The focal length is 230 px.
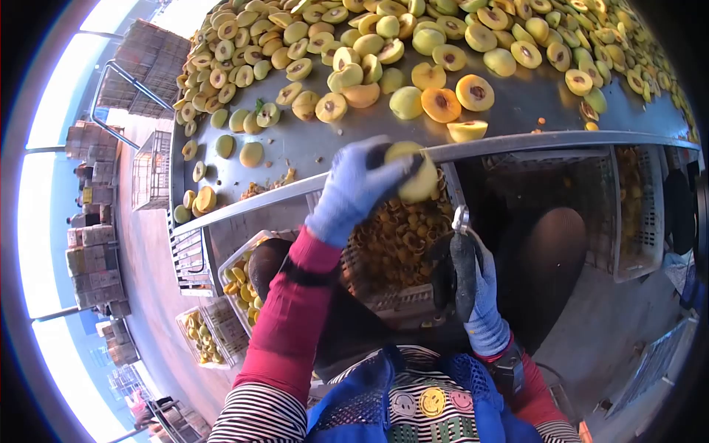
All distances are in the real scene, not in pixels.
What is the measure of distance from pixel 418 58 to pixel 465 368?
0.539 metres

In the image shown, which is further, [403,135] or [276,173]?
[276,173]

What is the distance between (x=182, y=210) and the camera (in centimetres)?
50.7

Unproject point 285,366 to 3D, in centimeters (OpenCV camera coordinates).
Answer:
(-9.5, 16.8, 22.3)

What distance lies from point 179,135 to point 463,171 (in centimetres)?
92.3

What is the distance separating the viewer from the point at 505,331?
22.4 cm

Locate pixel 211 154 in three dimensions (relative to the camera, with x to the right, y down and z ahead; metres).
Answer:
(-0.434, -0.207, 0.512)

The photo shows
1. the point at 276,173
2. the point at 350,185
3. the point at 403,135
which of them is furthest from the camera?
the point at 276,173

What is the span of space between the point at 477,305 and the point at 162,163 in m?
1.249

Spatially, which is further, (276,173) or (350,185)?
(276,173)

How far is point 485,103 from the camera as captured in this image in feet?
0.898

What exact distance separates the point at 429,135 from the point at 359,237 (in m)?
0.427

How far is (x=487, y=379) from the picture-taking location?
18.8cm

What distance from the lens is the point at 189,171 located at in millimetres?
554

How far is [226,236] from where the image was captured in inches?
41.42

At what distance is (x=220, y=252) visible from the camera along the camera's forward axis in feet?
3.521

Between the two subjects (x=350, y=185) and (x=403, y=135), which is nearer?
(x=350, y=185)

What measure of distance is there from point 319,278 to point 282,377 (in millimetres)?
133

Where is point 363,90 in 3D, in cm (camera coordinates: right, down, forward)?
(-0.2, -22.8, 32.9)

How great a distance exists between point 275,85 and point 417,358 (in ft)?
2.089

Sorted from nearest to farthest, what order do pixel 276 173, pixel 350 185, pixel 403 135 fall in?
pixel 350 185
pixel 403 135
pixel 276 173

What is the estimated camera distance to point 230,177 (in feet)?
1.559

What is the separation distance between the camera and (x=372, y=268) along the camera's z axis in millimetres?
729
